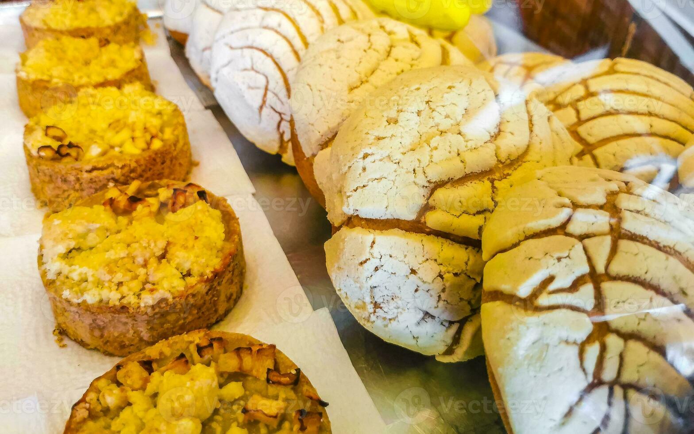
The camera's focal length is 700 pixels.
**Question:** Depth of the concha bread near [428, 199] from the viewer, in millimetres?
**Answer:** The camera is 278 millimetres from the concha bread near [428, 199].

